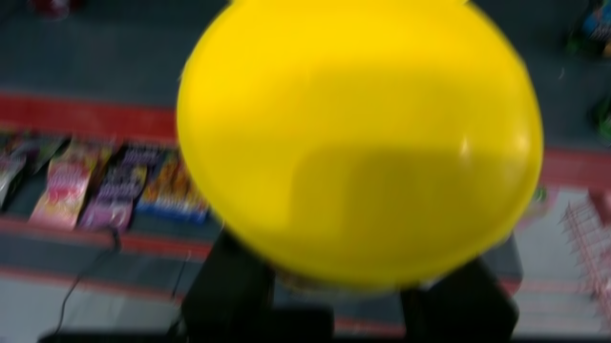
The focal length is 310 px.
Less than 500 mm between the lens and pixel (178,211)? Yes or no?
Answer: No
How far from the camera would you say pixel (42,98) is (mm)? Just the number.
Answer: 344
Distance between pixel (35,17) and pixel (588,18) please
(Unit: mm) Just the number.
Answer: 703
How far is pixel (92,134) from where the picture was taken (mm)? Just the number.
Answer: 352
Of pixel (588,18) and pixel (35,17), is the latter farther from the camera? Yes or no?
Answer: Yes
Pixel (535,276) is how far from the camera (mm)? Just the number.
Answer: 1134
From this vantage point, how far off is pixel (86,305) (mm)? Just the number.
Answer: 1069
